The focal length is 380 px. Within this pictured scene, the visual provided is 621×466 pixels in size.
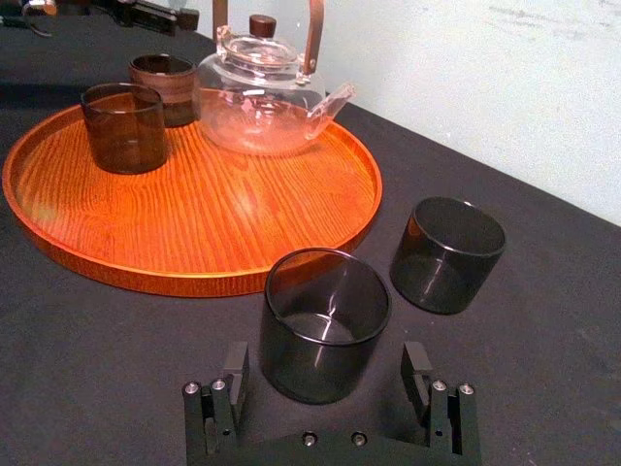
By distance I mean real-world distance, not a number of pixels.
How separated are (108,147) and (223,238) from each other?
133mm

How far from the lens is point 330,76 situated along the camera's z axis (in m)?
0.60

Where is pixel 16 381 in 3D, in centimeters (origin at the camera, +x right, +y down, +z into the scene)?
(-15.2, 7.3, 19.4)

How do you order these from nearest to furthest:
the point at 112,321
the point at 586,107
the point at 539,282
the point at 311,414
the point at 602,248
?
the point at 311,414 < the point at 112,321 < the point at 539,282 < the point at 602,248 < the point at 586,107

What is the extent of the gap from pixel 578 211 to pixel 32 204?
0.53 m

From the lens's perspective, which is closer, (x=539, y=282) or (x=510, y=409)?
(x=510, y=409)

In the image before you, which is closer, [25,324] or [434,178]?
[25,324]

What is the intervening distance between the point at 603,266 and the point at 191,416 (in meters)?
0.37

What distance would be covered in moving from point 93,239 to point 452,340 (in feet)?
0.85

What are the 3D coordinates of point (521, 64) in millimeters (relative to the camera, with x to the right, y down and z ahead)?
(233, -195, 422)

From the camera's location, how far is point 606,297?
0.31 m

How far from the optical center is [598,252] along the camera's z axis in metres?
0.36

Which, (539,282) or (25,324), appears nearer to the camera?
(25,324)

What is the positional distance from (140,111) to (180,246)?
122 mm

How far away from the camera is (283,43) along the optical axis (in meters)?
0.38

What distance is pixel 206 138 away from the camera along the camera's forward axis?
416mm

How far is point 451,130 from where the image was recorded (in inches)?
19.90

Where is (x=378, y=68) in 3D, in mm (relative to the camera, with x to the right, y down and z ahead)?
(94, -242, 539)

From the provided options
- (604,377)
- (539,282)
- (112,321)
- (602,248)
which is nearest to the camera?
(112,321)

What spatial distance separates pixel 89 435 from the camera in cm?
17.9

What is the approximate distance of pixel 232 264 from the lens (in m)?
0.27

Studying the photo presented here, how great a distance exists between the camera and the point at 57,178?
0.32 metres

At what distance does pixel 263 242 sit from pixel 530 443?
212 mm
